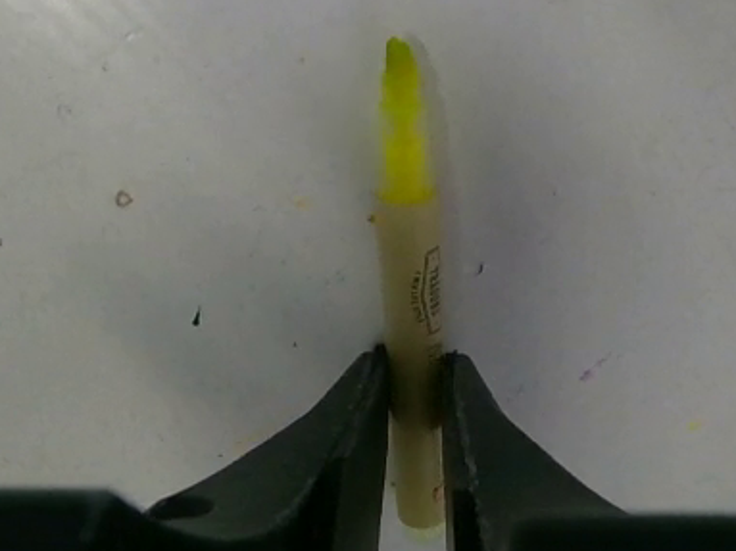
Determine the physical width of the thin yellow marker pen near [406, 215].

1.0 cm.

